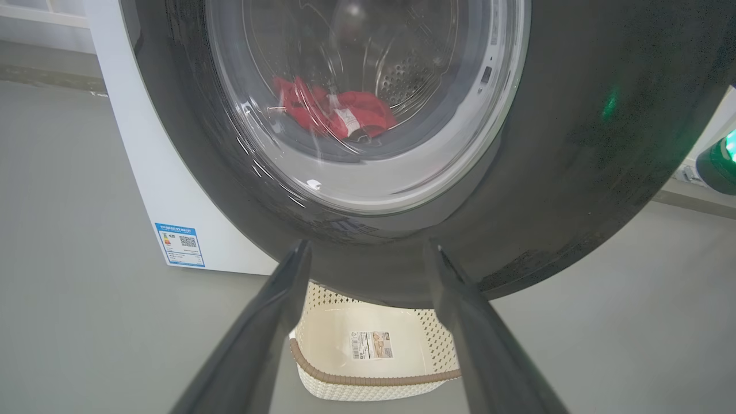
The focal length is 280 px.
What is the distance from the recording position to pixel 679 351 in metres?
0.75

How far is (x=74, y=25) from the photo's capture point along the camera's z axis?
824mm

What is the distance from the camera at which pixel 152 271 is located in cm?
50.7

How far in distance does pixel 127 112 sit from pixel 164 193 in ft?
0.42

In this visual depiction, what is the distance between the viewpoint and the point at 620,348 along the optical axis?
2.319 feet

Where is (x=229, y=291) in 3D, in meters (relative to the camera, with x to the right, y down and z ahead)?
(-0.262, 0.134, 0.527)

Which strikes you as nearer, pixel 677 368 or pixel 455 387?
pixel 455 387

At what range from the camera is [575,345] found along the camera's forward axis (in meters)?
0.68

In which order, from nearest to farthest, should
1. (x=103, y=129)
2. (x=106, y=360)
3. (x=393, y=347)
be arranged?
(x=106, y=360) < (x=393, y=347) < (x=103, y=129)

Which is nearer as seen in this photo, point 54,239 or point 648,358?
point 54,239

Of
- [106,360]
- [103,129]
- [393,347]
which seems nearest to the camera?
[106,360]

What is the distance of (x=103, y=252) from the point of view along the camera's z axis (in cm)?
50.3

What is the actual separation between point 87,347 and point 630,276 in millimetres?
1473

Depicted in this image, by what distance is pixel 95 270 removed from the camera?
1.560ft

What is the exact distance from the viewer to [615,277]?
3.098ft

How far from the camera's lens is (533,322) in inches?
27.27

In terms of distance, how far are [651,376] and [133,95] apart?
1186 mm

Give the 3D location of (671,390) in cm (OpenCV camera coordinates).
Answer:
(75.2, 41.9, 64.6)

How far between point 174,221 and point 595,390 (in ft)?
3.01

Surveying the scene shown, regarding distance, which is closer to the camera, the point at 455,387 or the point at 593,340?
the point at 455,387

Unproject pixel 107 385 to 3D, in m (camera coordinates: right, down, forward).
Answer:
(-0.362, 0.229, 0.371)

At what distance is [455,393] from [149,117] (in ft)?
2.15

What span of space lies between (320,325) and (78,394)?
35.1cm
